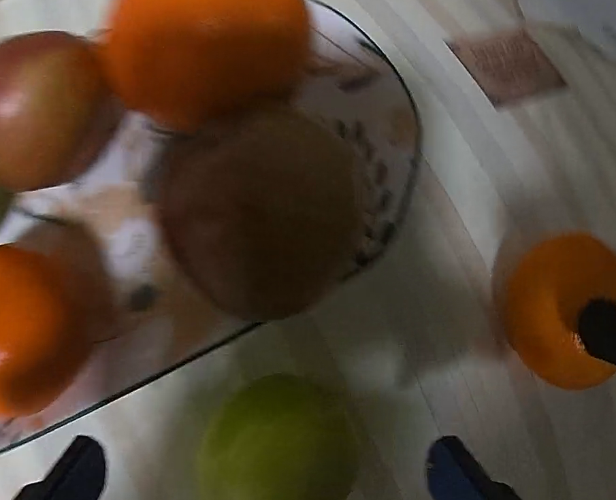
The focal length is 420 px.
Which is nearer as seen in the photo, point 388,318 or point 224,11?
point 224,11

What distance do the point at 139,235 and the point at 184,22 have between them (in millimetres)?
88

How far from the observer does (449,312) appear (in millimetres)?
173

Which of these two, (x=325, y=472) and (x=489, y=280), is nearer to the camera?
(x=325, y=472)

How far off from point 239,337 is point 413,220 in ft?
0.298

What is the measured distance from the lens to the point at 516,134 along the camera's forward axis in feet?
0.667

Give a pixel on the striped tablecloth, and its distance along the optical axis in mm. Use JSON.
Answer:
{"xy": [432, 238], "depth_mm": 181}

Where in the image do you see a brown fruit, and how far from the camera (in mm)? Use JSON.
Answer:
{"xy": [261, 212], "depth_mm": 110}

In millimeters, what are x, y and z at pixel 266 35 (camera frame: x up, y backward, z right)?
(72, -125, -12)

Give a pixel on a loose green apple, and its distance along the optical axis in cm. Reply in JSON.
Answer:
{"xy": [276, 459], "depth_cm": 11.0}

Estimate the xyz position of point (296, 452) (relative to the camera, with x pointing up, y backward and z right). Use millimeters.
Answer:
(-59, -113, -3)

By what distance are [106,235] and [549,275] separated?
0.576ft

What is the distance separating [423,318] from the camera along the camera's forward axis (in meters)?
0.171

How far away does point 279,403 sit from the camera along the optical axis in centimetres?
12.3

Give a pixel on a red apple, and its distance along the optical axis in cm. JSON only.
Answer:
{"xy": [36, 109], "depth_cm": 11.9}

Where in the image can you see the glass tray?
(397,177)

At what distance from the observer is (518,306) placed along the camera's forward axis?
0.451 ft

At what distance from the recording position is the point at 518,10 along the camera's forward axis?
0.765ft

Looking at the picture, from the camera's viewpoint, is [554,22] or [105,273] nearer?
[105,273]

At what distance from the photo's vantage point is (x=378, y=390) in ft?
0.529

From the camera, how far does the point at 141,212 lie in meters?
0.166

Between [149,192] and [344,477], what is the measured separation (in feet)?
0.445
